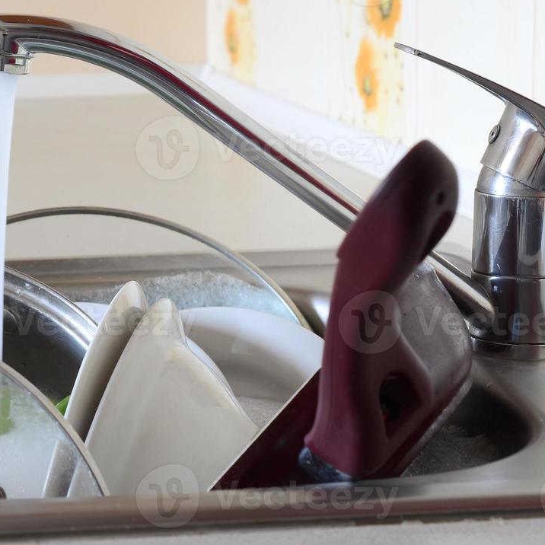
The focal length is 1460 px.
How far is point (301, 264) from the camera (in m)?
0.83
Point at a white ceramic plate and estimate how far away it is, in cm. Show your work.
Position in the image: (165, 413)
Endpoints: (165, 299), (165, 489)
Span in the image = 489 - 299 = 190 px
Actual span ≈ 7.3 cm
Depth = focal length * actual span / span in the image = 1460 * 7.3 / 190 = 56.1 cm
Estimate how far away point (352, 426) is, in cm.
49.1
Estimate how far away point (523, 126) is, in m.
0.60
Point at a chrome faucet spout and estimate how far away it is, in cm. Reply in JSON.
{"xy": [198, 106], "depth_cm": 60.2}
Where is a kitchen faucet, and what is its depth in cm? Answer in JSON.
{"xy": [335, 197], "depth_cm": 61.0}
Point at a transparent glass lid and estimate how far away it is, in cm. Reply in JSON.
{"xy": [135, 256], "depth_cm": 83.6}
